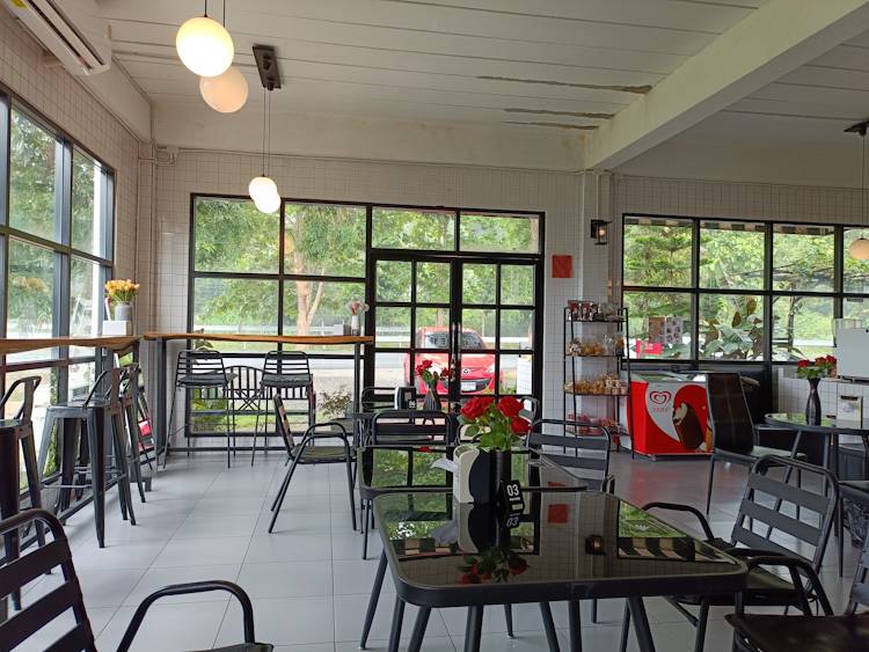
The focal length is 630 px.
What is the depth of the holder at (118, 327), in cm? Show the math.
Endpoints: (101, 328), (131, 328)
Actual span ≈ 22.3 cm
Span in pixels = 131 − 101 = 30 px
Depth = focal length × actual span / span in pixels = 630 × 22.3 / 30 = 468.3 cm
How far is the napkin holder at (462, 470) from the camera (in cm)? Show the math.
Endpoints: (463, 444), (463, 503)
Actual span ≈ 16.6 cm
Span in pixels = 503 − 444 = 59 px
Depth = focal length × actual span / span in pixels = 630 × 16.6 / 59 = 177.3 cm
